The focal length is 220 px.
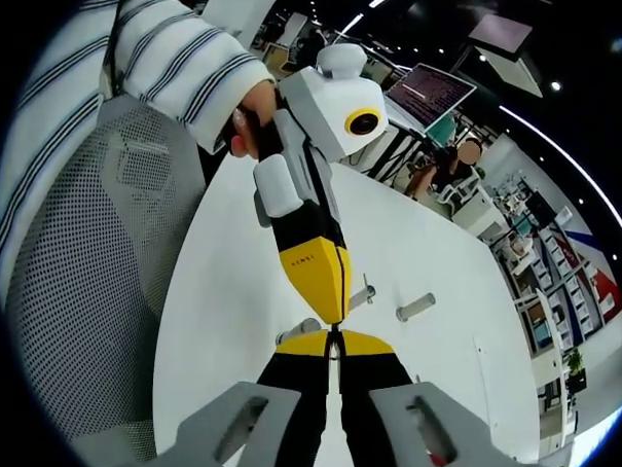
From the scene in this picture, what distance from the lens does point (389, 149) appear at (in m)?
0.773

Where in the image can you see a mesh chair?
(95, 293)

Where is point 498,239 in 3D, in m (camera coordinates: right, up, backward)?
(3.155, -0.090, -2.673)

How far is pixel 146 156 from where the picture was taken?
174 millimetres

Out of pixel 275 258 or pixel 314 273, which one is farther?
pixel 275 258

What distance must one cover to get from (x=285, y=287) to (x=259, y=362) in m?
0.098

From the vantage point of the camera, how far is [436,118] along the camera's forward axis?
480 mm

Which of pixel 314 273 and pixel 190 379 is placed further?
pixel 190 379

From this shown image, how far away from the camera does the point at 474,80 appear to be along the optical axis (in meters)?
1.059

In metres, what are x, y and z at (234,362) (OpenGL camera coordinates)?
(-0.076, -0.125, -0.176)

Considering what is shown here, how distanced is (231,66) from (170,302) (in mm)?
223

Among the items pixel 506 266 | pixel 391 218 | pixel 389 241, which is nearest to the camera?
pixel 389 241

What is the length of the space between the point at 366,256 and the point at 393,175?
76.84 inches

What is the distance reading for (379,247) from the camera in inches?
15.53

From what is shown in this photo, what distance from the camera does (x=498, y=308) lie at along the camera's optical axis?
1.681 feet

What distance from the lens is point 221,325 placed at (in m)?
0.195

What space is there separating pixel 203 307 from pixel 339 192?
1.122ft

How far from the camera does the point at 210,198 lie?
289mm
